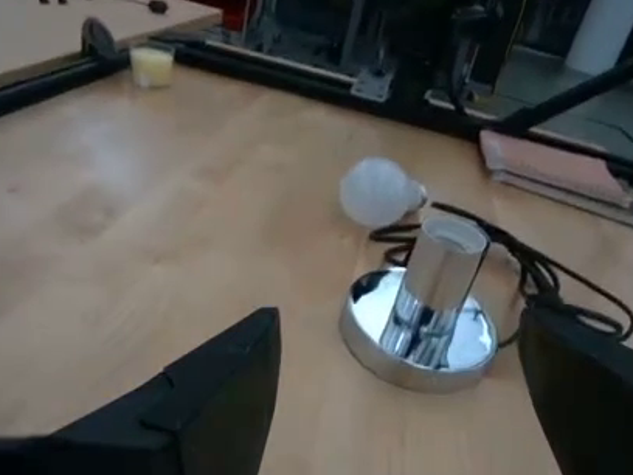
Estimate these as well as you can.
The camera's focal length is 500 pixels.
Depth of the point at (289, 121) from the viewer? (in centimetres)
Approx. 60.8 centimetres
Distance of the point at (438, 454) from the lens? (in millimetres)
Approx. 247 millimetres
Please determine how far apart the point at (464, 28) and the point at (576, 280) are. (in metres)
Approx. 0.354 metres
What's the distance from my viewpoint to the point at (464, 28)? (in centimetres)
Approx. 61.0 centimetres
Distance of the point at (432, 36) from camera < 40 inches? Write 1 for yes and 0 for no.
1
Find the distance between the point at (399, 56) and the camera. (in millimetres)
Approx. 671 millimetres
